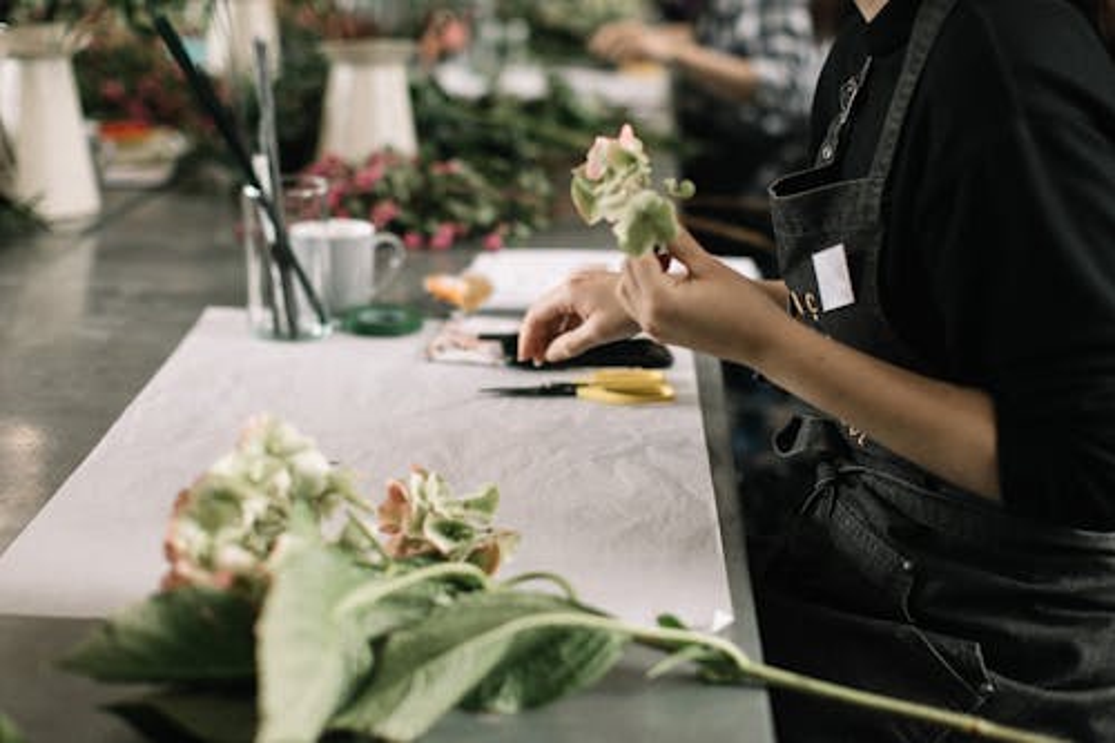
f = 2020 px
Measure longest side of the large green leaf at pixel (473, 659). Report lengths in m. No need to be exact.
0.2 m
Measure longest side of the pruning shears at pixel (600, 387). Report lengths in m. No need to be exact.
0.2 m
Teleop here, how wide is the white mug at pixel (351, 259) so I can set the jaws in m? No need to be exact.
0.1 m
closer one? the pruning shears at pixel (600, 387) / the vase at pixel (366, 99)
the pruning shears
